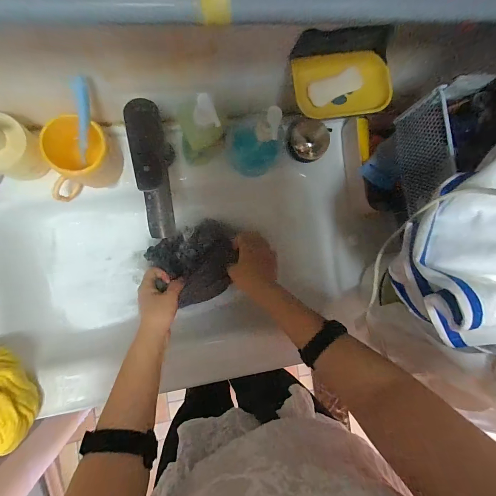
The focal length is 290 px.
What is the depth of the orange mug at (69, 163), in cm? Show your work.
Edge pixels: (52, 119), (74, 198)
Actual size ≈ 13.0 cm
Size in the image = √((74 − 52)² + (198 − 119)²) = 82 px
Depth = focal length × actual size / size in the image = 290 × 13.0 / 82 = 46.0 cm
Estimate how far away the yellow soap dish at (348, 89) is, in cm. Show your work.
Edge pixels: (293, 90), (391, 80)
Actual size ≈ 13.5 cm
Size in the image = √((391 − 293)² + (90 − 80)²) = 99 px
Depth = focal length × actual size / size in the image = 290 × 13.5 / 99 = 39.5 cm
